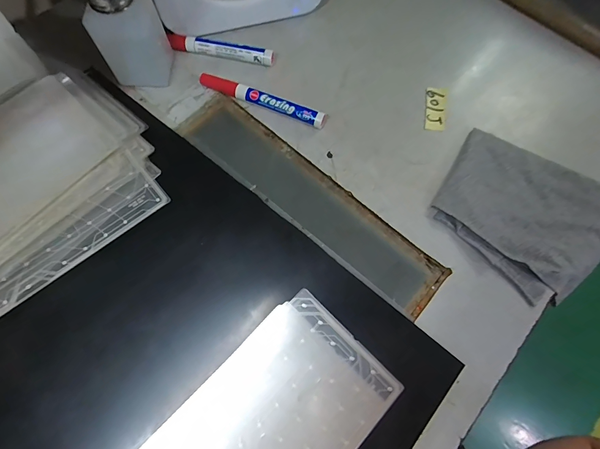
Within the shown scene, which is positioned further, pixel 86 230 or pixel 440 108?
pixel 440 108

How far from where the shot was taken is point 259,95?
1.141ft

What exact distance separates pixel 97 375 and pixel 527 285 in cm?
47.6

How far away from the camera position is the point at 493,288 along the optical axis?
0.30 metres

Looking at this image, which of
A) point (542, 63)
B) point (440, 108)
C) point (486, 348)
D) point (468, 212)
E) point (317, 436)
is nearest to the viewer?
point (317, 436)

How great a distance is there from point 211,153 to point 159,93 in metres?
0.10

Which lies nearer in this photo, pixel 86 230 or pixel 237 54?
pixel 86 230

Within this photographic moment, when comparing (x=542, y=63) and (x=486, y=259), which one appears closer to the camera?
(x=486, y=259)

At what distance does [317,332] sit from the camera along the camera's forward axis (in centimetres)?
27.4

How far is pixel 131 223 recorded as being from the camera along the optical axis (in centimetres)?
28.9

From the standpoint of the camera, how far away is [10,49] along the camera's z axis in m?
0.28

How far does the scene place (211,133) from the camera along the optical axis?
13.69 inches

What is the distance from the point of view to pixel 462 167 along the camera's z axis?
333mm

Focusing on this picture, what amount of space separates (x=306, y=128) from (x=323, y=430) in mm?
275

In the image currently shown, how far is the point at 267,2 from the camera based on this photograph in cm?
37.2

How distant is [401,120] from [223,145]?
0.19m

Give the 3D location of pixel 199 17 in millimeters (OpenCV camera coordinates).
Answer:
(-112, -231, 369)

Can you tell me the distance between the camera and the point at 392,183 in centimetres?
33.0

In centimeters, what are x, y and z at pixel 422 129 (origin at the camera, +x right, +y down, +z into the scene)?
(13.1, -10.2, 35.3)

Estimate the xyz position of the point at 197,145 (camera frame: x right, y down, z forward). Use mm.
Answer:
(-106, -81, 340)

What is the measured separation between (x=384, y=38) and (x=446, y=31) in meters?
0.10

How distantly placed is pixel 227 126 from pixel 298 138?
0.251 feet

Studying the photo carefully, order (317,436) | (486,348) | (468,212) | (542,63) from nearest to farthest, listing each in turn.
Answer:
(317,436) < (486,348) < (468,212) < (542,63)
